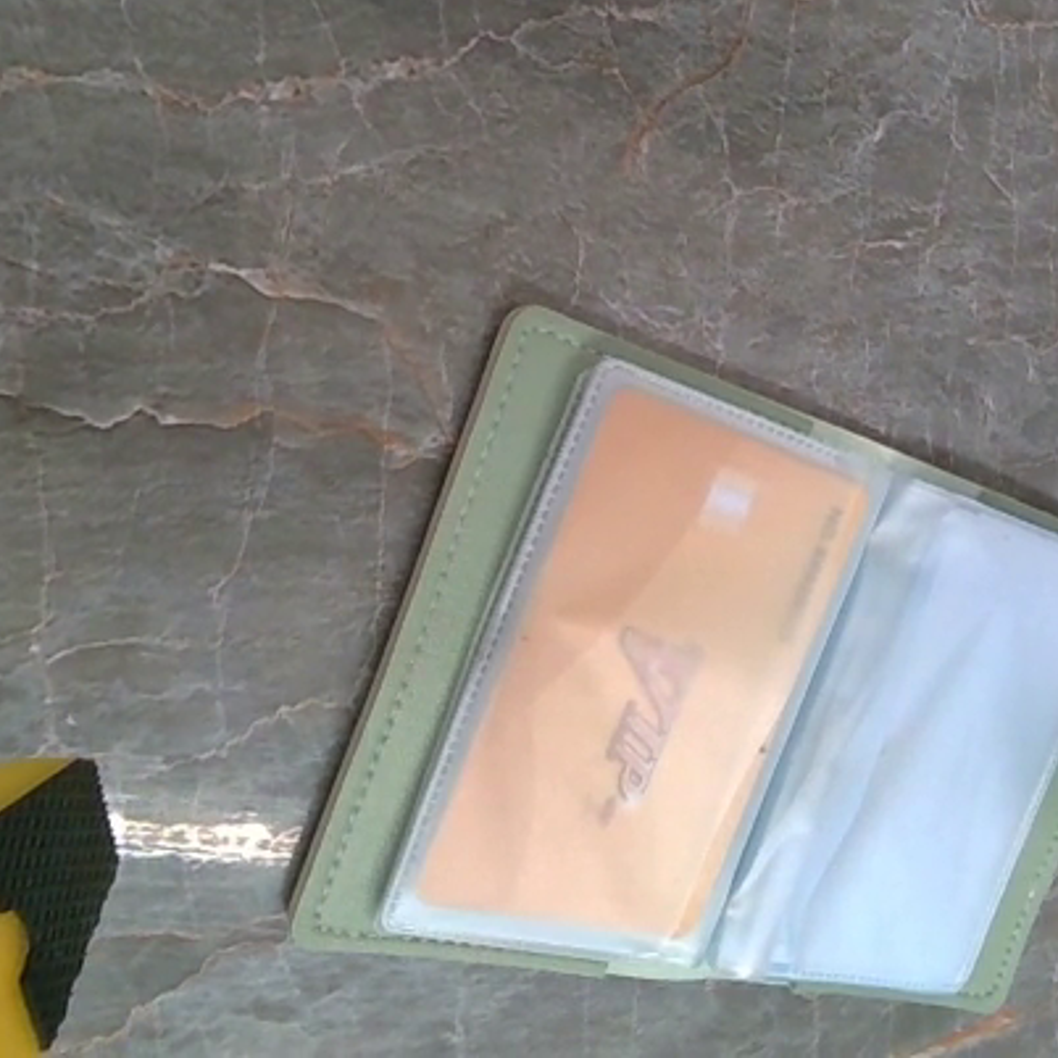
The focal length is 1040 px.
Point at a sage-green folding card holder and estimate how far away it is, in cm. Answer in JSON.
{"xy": [546, 353], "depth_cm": 15.8}
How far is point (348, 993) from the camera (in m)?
0.167
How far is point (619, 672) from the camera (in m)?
0.172
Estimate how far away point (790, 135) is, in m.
0.171
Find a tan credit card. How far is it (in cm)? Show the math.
Position in the image: (675, 604)
Edges: (547, 921), (741, 423)
Span in pixels = sqrt((741 - 547)^2 + (921 - 423)^2) = 534 px
Physical span ≈ 9.1 cm
Distance from the camera = focal length * physical span / span in pixels = 1040 * 9.1 / 534 = 17.7 cm
